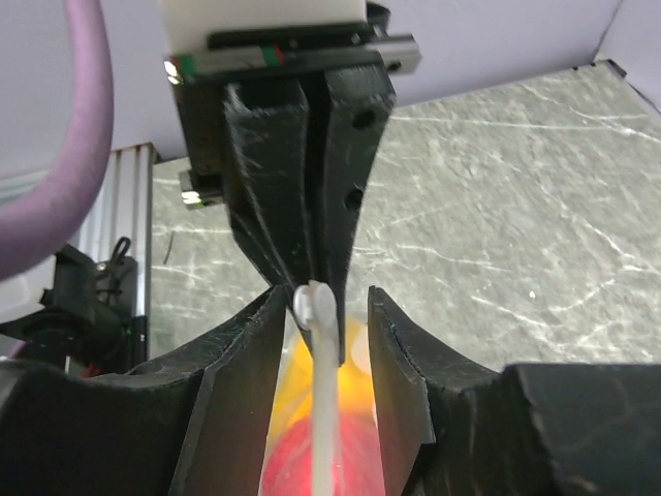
The gap between the jaw tips and the white zip strip located at (315, 305) is about 9 mm.
